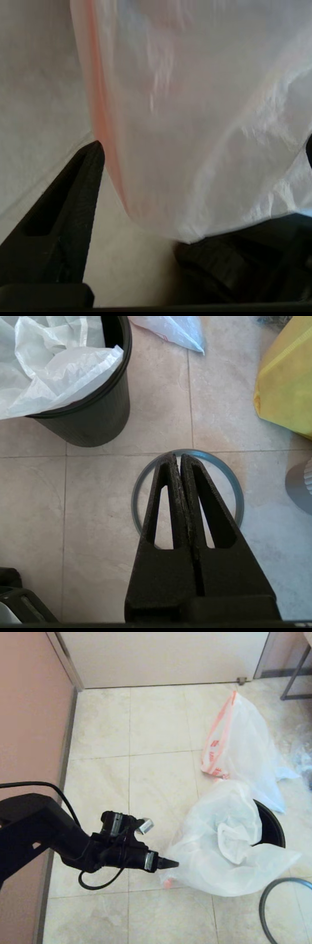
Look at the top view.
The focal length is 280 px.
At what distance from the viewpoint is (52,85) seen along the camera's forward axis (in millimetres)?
323

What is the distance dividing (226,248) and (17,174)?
0.310 metres

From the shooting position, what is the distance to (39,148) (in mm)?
328

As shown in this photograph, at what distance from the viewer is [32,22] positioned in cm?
29.9

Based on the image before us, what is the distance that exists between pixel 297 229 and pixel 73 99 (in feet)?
1.183

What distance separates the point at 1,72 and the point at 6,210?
144mm

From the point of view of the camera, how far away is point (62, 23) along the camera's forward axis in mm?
319

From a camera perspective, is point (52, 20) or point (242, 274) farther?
point (242, 274)

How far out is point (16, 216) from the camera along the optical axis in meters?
0.327

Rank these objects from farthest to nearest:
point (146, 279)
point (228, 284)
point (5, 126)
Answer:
point (146, 279)
point (228, 284)
point (5, 126)

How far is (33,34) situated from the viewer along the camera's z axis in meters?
0.302

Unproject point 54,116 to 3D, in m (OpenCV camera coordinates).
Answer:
(-0.114, -0.045, 0.331)

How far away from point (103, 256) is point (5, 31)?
313 millimetres

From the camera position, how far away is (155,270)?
519 millimetres

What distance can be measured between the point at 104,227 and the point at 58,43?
0.250m

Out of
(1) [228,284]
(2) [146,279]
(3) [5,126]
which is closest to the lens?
(3) [5,126]

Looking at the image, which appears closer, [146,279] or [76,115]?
[76,115]

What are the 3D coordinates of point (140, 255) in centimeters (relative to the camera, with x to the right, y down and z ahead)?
(-2.6, 16.8, 48.0)

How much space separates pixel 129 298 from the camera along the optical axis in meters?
0.483

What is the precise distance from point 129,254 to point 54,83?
286mm

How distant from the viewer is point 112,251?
17.20 inches

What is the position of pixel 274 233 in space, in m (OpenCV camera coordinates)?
(0.185, 0.121, 0.423)

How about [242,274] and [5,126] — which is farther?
[242,274]
